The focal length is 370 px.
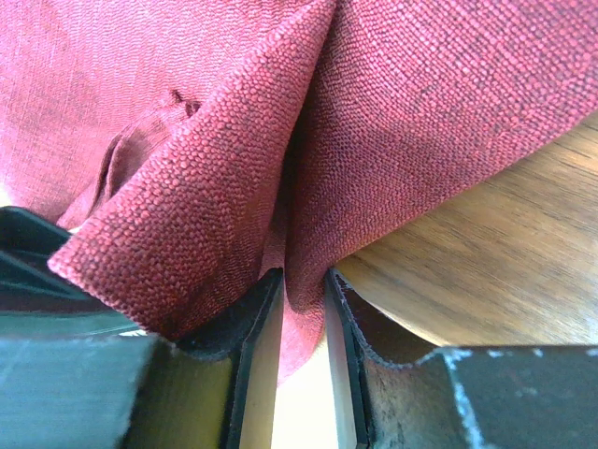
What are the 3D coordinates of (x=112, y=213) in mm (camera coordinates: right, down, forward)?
(-36, -3, 68)

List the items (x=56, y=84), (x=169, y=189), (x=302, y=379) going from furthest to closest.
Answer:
(x=302, y=379)
(x=56, y=84)
(x=169, y=189)

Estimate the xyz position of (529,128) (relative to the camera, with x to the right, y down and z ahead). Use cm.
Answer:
(4.9, -2.2, 8.0)

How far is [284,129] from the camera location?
0.309ft

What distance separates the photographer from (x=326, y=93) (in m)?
0.10

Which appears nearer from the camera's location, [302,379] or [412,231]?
[412,231]

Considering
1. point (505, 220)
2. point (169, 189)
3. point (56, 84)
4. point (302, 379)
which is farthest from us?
point (302, 379)

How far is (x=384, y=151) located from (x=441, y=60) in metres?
0.03

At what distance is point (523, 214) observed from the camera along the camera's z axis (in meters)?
0.09

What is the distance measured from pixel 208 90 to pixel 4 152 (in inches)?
7.18

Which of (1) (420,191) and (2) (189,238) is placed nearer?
(2) (189,238)

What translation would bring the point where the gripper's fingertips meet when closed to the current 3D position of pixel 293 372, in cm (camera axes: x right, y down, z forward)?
(-0.6, 6.4, 6.3)

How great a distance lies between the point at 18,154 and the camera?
0.728 feet

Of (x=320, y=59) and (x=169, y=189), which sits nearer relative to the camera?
(x=169, y=189)

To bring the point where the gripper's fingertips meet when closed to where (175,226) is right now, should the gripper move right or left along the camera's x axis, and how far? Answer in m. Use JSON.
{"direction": "left", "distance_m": 0.025}

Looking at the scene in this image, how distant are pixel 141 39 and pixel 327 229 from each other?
10.0cm

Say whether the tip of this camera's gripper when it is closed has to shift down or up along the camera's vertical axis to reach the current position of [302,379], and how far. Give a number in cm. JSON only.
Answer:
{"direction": "down", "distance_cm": 6.9}

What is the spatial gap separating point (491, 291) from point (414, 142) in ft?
0.17

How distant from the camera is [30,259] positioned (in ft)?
0.42

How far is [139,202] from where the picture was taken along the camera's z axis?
7.0 centimetres

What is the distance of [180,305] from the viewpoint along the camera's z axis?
0.08m

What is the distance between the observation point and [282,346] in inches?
7.78

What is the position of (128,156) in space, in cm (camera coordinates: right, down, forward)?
(-8.6, -3.5, 17.5)

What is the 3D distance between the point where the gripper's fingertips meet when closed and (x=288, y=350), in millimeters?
68

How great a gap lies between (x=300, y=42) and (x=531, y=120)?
0.06 meters

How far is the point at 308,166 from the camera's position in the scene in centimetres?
11.6
